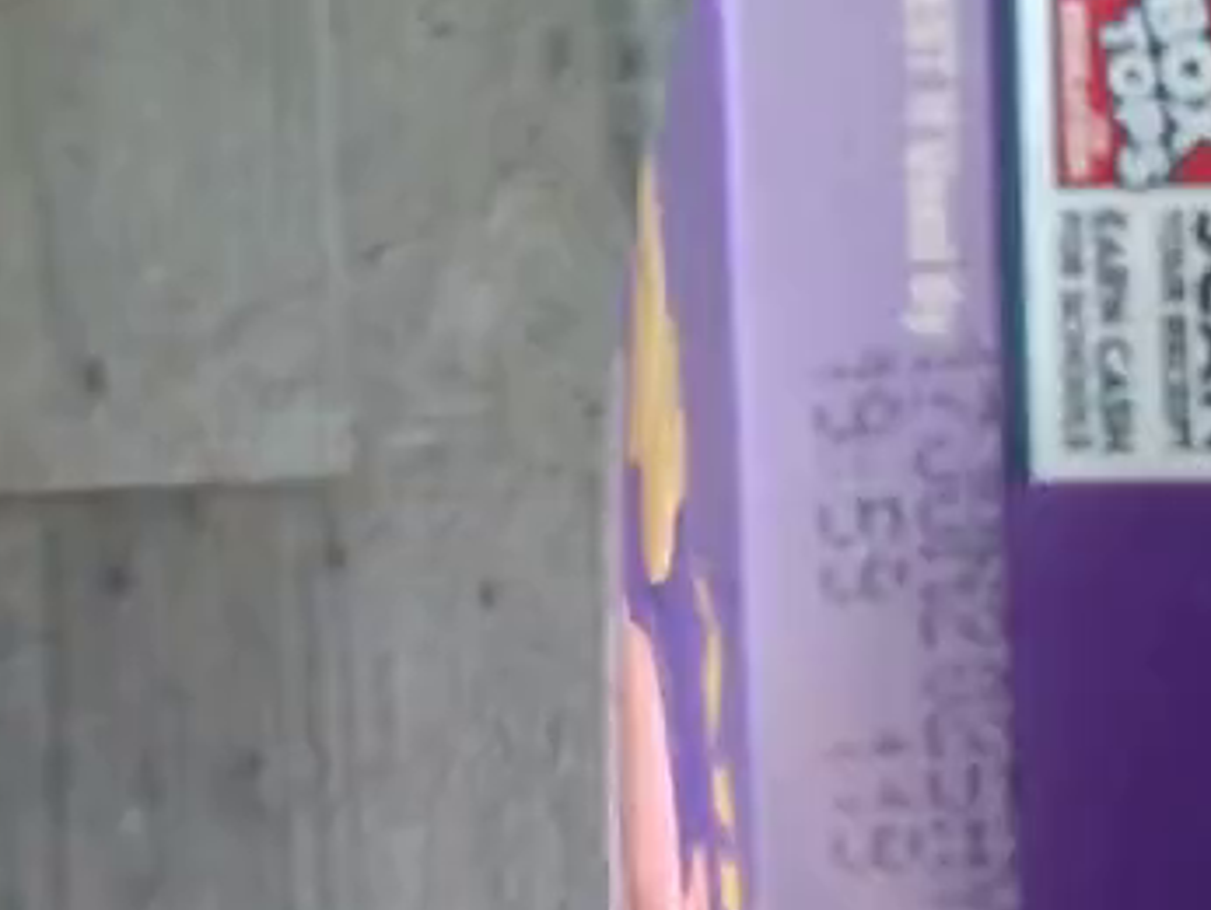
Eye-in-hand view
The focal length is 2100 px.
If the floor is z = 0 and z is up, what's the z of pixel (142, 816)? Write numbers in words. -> zero inches
